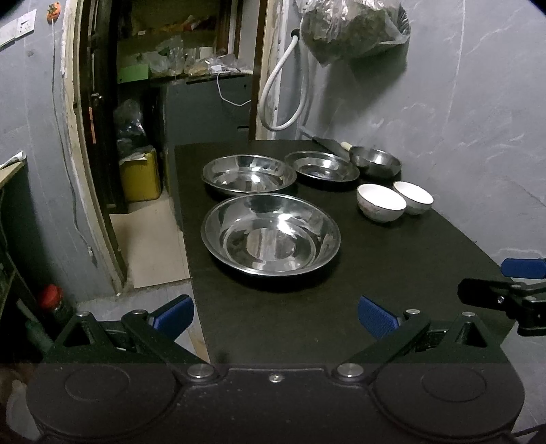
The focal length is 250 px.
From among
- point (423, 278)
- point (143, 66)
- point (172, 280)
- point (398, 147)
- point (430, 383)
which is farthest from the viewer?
point (143, 66)

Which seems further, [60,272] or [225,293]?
[60,272]

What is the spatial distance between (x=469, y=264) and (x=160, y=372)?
0.426 m

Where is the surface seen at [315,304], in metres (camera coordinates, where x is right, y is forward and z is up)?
(0.039, 0.241, -0.069)

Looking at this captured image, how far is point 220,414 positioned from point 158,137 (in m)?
1.737

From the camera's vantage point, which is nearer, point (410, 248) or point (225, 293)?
point (225, 293)

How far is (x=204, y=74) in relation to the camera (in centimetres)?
118.2

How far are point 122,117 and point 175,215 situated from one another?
2.782 ft

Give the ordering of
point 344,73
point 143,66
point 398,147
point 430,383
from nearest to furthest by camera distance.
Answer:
point 430,383
point 398,147
point 344,73
point 143,66

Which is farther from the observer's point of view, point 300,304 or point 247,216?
point 247,216

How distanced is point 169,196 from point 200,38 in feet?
4.379

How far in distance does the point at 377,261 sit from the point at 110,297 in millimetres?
1239

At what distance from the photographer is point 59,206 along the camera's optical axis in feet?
2.351

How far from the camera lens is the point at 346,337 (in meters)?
0.211

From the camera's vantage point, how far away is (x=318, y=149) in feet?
2.233

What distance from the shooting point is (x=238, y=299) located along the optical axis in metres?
0.238

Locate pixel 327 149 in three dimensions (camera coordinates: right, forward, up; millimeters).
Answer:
(146, 694, 240)

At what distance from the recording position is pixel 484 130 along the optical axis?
35.0 centimetres

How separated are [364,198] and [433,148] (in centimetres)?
27.8

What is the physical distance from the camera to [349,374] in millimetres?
55

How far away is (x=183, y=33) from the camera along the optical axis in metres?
1.455

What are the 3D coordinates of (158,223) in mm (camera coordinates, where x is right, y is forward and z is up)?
(-771, 1544, 64)

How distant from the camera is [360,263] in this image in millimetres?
298
